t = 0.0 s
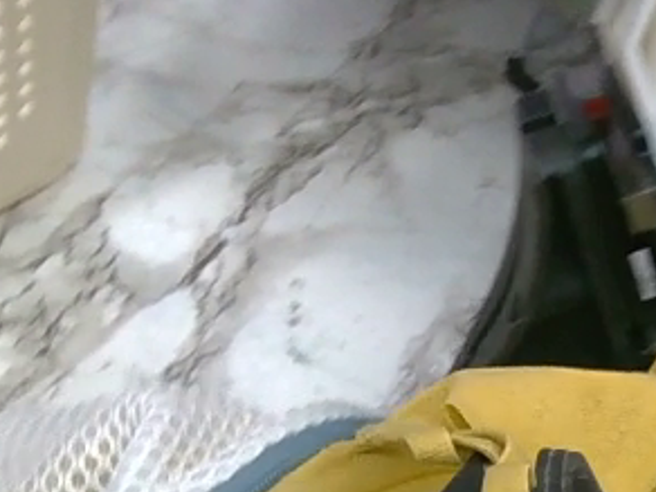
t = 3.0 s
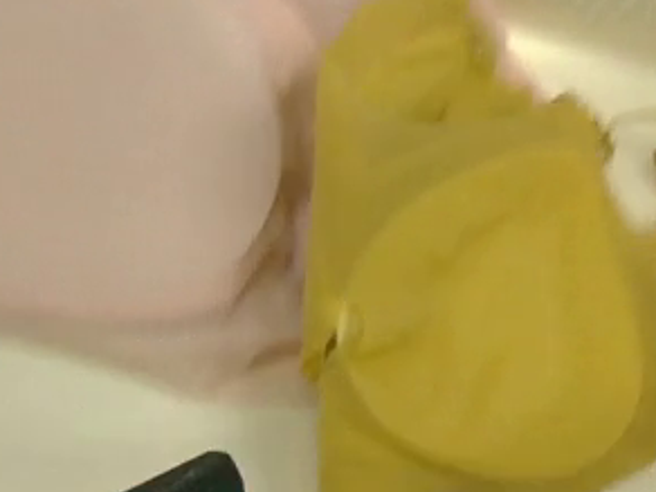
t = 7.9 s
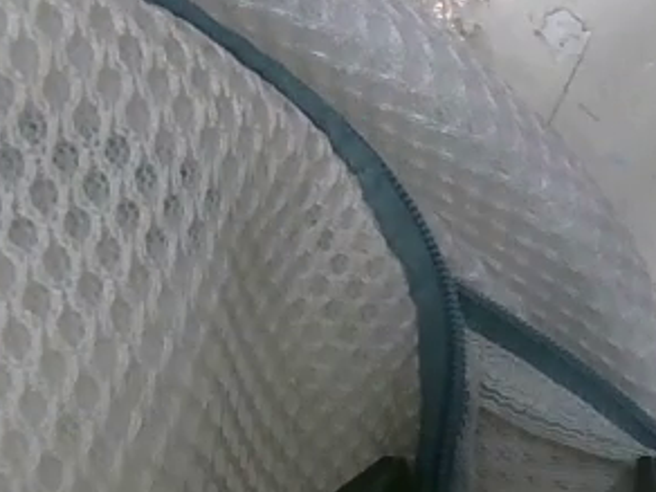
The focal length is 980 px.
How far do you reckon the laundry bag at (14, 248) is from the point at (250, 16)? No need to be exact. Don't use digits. forty-nine millimetres
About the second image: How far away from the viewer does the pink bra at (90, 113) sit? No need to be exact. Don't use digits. three hundred sixty millimetres
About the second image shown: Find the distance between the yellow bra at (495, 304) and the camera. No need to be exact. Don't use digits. three hundred thirty-five millimetres
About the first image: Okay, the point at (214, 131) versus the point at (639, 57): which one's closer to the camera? the point at (639, 57)
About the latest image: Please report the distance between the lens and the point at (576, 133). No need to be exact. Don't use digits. one hundred fifty-one millimetres
